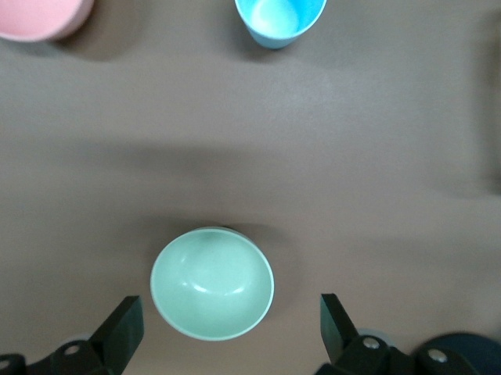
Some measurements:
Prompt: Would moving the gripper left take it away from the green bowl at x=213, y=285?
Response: no

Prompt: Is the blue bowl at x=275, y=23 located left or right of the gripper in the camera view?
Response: right

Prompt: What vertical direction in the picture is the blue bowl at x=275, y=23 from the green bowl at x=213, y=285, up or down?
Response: up

